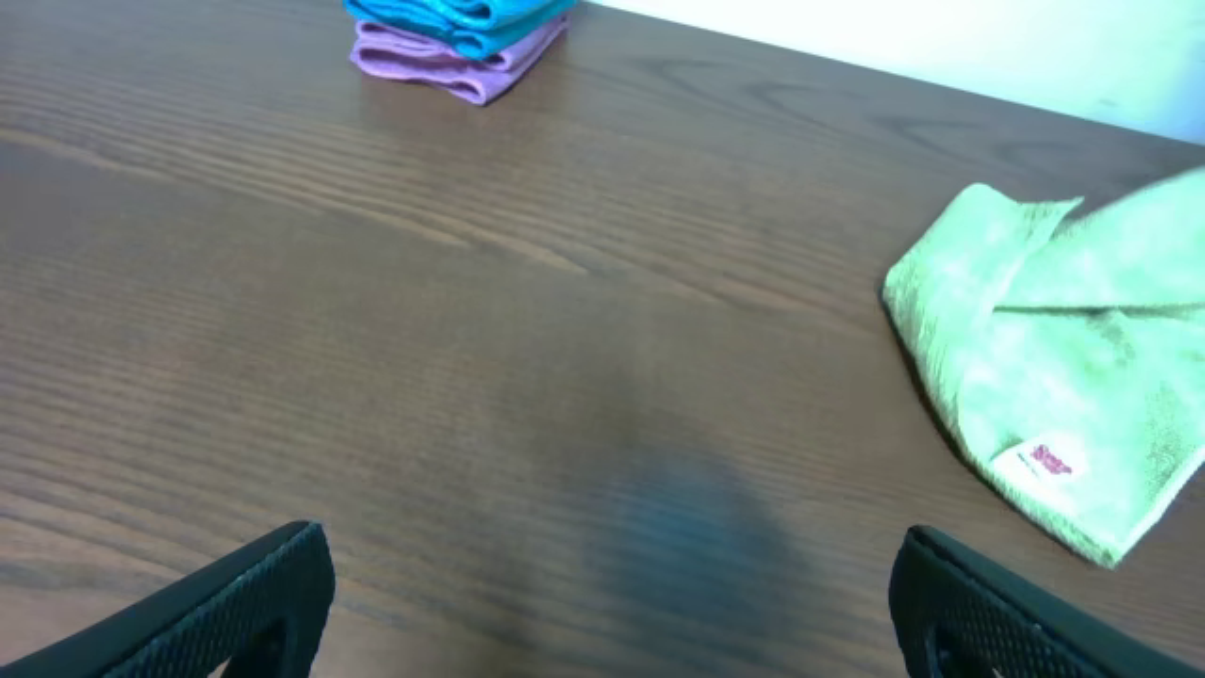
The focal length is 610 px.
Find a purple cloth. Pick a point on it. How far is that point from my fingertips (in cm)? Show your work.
Where the fingertips would meet: at (601, 556), depth ≈ 9.5 cm
Purple cloth: at (400, 55), depth ≈ 40.5 cm
Forward = object depth - fingertip depth = 40.5 - 9.5 = 31.0 cm
Right of the fingertips ≈ -13.7 cm
Down from the fingertips ≈ -22.3 cm
Total distance = √(forward² + right² + down²) = √(31.0² + (-13.7)² + (-22.3)²) = 40.6 cm
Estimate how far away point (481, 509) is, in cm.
22.8
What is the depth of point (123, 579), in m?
0.194
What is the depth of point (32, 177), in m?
0.304
